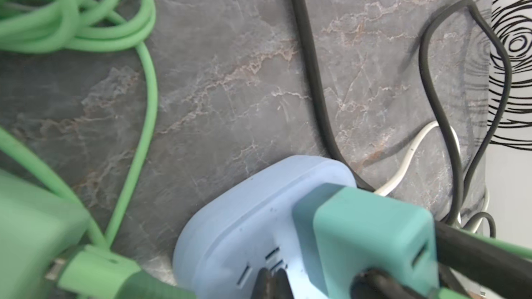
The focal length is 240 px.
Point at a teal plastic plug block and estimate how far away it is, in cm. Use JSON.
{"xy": [359, 231], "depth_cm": 7.9}
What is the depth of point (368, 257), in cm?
7.6
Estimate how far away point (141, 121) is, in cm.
9.6
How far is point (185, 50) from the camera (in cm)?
10.4
